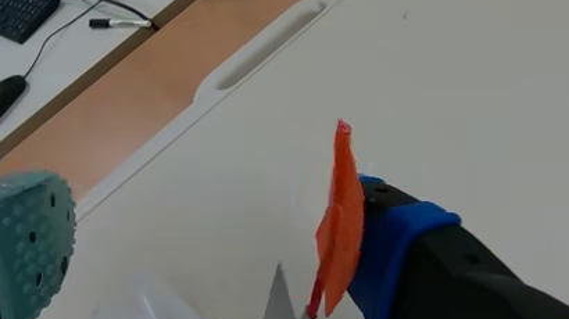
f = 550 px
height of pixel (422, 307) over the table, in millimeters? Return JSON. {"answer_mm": 154}
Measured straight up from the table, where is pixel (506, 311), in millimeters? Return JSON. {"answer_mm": 172}
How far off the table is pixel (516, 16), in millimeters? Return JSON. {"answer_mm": 0}
